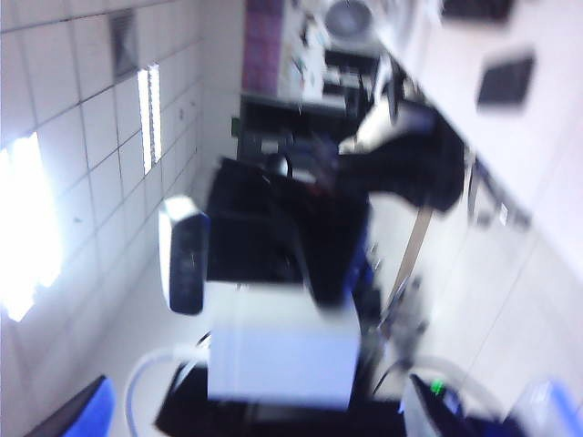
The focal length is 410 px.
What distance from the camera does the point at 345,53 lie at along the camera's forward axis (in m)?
3.822

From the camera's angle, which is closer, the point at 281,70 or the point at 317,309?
the point at 317,309

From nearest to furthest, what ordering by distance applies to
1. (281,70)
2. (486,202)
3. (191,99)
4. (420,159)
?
(420,159), (486,202), (191,99), (281,70)

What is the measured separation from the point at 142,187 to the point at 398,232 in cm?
273.7

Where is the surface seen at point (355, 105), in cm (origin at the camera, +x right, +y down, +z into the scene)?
(46.9, -89.4, 330.5)

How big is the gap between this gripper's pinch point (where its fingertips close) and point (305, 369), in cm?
9.4

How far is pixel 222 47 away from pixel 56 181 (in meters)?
3.779

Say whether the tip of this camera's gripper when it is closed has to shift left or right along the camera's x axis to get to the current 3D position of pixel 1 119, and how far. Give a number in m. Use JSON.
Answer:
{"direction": "left", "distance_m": 1.748}

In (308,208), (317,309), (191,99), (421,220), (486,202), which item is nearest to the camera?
(317,309)

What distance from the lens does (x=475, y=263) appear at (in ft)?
7.428

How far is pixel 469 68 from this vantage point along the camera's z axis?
0.856 m

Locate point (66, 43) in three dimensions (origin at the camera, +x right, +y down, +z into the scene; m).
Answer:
(-1.660, -1.257, 3.003)

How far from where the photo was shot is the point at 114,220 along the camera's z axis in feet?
13.086

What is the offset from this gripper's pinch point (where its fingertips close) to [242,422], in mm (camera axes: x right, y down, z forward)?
(-56, 212, 408)

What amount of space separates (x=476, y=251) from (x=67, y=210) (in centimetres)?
295.4

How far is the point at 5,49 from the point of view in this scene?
7.962 ft

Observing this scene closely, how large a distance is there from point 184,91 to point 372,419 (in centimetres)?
543.8

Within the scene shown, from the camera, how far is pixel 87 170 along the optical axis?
3483 mm

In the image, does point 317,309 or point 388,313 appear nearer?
point 317,309

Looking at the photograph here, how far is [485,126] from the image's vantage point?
0.742m

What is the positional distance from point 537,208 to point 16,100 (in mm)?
2970

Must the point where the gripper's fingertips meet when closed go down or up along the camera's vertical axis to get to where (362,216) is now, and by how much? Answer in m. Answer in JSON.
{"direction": "up", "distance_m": 0.038}

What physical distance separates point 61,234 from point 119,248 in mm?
963

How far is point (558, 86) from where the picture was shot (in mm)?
545

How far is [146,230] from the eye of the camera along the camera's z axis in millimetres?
4697

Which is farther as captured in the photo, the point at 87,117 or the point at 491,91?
the point at 87,117

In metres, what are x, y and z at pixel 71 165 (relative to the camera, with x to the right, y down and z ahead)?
(-1.755, -0.405, 3.246)
